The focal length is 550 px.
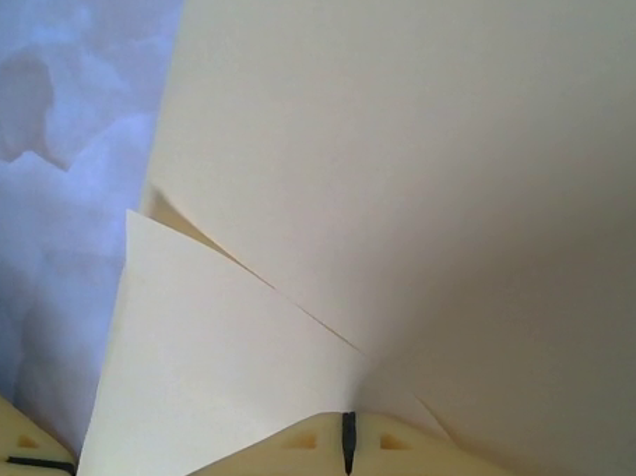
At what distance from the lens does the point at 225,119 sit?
99 millimetres

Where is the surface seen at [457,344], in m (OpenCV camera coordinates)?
(0.021, 0.016, 0.080)

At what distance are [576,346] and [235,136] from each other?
0.065 m

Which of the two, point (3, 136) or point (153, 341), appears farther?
point (3, 136)

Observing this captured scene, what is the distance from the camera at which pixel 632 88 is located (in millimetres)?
61

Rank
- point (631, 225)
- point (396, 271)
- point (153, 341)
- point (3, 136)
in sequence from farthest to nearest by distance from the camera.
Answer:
point (3, 136)
point (153, 341)
point (396, 271)
point (631, 225)

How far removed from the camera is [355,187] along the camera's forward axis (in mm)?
86

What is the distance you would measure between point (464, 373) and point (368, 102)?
0.140ft

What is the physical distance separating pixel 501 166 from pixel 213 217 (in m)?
0.056

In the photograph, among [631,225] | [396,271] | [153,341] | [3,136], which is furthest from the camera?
[3,136]

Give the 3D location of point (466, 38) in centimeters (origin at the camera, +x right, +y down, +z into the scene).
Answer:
(1.9, -2.6, 7.1)

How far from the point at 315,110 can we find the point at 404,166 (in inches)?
0.71

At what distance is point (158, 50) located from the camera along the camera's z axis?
106mm

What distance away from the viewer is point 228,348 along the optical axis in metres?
0.110

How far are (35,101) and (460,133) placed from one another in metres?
0.108

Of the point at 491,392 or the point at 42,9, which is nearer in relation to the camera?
the point at 491,392

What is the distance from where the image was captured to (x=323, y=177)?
0.089 metres

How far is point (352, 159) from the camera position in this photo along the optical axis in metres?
0.085

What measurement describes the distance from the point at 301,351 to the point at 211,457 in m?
0.040

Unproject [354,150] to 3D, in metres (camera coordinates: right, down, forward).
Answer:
(0.006, -0.014, 0.084)

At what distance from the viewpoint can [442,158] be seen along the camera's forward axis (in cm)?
7.6

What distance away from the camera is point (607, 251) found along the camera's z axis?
66 millimetres
